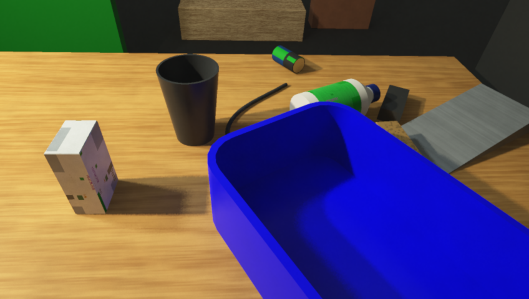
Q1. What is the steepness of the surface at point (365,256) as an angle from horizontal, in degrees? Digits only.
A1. 0

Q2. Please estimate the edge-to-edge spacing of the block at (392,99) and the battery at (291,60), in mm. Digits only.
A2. 163

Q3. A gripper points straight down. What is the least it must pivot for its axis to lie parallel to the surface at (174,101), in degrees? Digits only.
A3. 7

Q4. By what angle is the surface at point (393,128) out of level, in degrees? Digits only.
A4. 0

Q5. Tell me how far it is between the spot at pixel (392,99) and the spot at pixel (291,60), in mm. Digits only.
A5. 200

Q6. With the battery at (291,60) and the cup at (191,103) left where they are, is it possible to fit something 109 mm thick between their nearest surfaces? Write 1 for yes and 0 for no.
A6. 1

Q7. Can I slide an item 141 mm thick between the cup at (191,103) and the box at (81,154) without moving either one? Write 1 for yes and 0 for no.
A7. 0

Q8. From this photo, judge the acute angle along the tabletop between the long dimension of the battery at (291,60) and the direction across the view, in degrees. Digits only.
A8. 51

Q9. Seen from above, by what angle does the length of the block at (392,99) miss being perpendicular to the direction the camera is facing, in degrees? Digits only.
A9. 64

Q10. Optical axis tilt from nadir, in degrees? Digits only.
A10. 48

